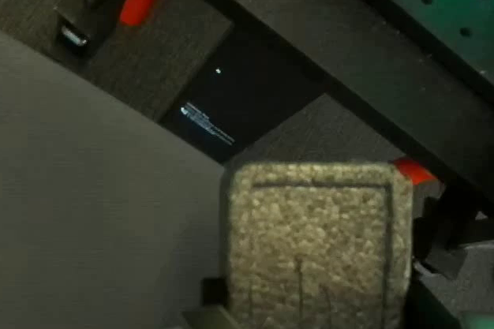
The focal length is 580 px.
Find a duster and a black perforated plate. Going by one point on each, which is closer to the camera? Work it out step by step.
Duster: pixel (318, 261), depth ≈ 15.7 cm
Black perforated plate: pixel (449, 48), depth ≈ 28.0 cm
Depths: 15.7 < 28.0
Closer: duster
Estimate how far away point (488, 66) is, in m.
0.29
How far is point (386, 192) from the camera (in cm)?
15.9
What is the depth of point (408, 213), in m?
0.16
